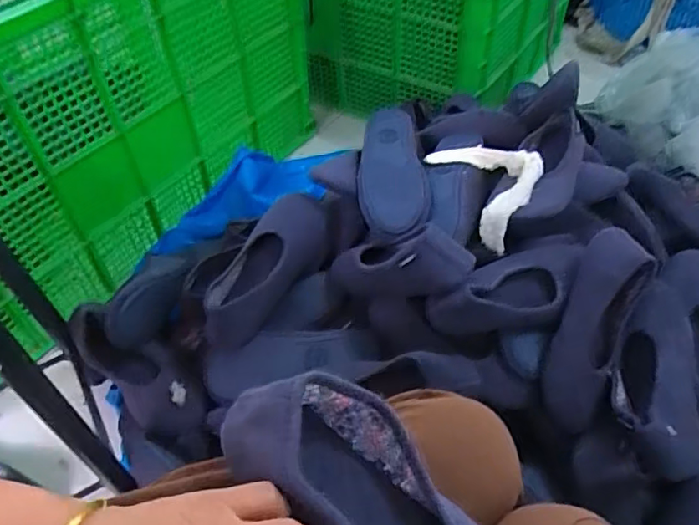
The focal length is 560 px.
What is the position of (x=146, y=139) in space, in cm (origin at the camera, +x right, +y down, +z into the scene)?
(-36.7, -22.3, 102.1)

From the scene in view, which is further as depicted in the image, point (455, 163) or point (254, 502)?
point (455, 163)

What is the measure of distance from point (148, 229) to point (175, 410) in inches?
17.32

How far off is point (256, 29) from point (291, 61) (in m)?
0.13

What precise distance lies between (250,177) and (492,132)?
0.53 meters

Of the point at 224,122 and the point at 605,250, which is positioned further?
the point at 224,122

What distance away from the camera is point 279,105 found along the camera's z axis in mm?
1325

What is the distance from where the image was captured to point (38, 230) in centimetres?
92.8

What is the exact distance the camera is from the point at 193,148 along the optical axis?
1.12 meters

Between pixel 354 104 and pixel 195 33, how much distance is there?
0.53 m

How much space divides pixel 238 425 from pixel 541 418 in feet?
1.62

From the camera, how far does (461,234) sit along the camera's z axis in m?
0.84

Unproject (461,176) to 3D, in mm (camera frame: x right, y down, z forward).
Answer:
(166, -128, 841)

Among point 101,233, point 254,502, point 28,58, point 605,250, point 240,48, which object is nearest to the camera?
point 254,502

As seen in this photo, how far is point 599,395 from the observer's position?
0.70 metres

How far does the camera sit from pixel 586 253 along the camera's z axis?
733 millimetres

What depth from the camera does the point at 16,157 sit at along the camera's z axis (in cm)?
83.9

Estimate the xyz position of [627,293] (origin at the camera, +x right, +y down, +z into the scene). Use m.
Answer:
(0.354, 0.040, 0.718)

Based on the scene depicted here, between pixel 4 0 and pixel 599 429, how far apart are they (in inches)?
59.09

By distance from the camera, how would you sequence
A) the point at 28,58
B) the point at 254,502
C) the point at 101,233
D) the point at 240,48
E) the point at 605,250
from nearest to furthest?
the point at 254,502
the point at 605,250
the point at 28,58
the point at 101,233
the point at 240,48

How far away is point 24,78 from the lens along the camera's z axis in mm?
799

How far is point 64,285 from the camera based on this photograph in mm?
1042

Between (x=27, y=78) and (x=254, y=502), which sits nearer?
(x=254, y=502)
